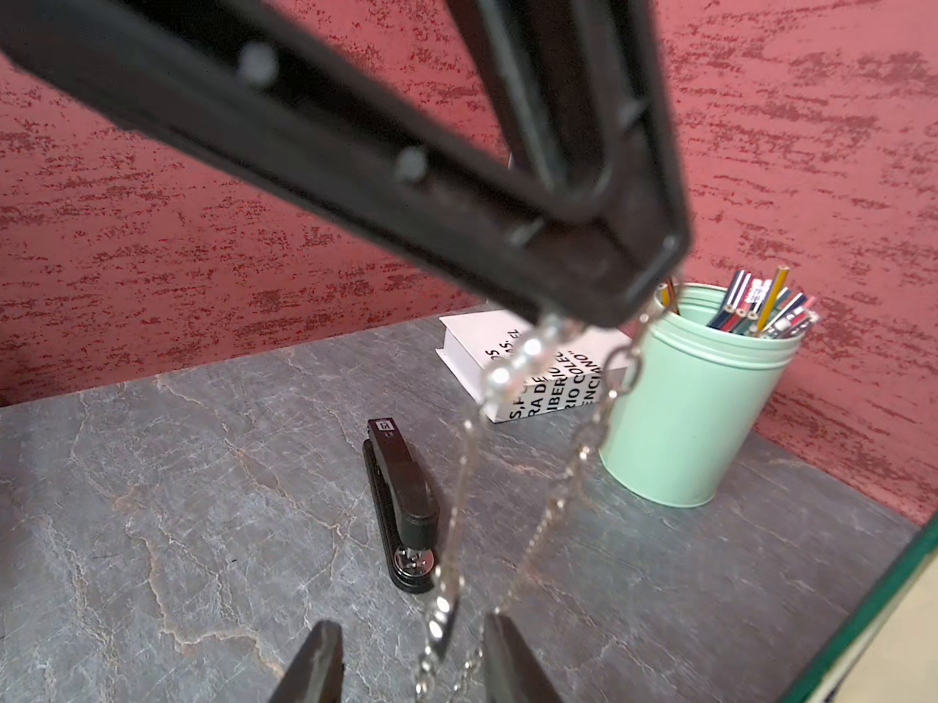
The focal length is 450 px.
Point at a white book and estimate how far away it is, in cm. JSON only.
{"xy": [483, 349], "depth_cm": 51.5}
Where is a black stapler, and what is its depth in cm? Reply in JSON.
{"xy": [403, 495], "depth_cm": 31.0}
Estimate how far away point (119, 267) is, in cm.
49.9
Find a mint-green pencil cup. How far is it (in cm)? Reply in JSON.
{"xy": [682, 424], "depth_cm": 35.9}
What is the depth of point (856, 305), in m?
0.425
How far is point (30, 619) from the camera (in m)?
0.286
